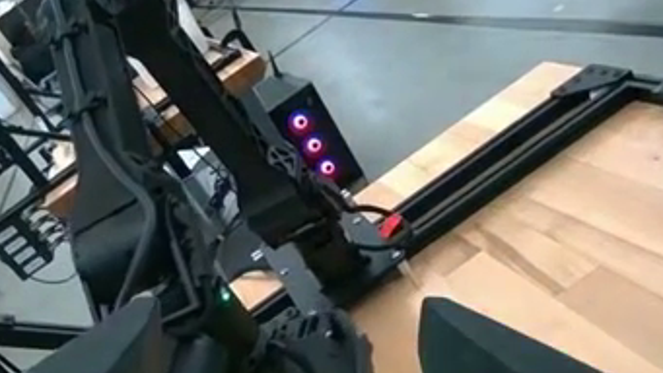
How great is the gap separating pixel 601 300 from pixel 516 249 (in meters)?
0.11

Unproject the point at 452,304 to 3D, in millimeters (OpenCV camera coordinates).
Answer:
(19, 19, 105)

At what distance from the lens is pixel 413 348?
58.1cm

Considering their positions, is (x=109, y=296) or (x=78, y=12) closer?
(x=109, y=296)

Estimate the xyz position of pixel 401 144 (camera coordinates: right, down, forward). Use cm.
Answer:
(29.3, -17.9, 284.4)

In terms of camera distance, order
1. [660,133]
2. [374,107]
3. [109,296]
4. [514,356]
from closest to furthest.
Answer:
[514,356]
[109,296]
[660,133]
[374,107]

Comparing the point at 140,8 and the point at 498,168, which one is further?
the point at 498,168

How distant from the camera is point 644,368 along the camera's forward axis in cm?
45.9

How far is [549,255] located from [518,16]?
120.35 inches

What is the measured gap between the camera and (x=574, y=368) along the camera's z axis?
82 mm

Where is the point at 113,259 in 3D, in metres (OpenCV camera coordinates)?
(-0.127, 0.042, 0.353)

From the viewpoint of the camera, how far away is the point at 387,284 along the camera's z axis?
672mm

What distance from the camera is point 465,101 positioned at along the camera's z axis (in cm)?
289.4

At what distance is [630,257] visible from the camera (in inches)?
21.55

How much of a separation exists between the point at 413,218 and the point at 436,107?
231.9cm

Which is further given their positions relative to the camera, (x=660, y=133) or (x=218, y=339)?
(x=660, y=133)

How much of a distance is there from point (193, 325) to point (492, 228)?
397 mm

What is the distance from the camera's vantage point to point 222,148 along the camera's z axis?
1.859 ft

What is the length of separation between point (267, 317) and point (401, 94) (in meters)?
2.70

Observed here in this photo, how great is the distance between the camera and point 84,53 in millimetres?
415

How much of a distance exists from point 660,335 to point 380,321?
0.24 meters

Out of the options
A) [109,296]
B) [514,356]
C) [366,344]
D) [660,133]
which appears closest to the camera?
[514,356]

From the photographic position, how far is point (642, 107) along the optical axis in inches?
27.81
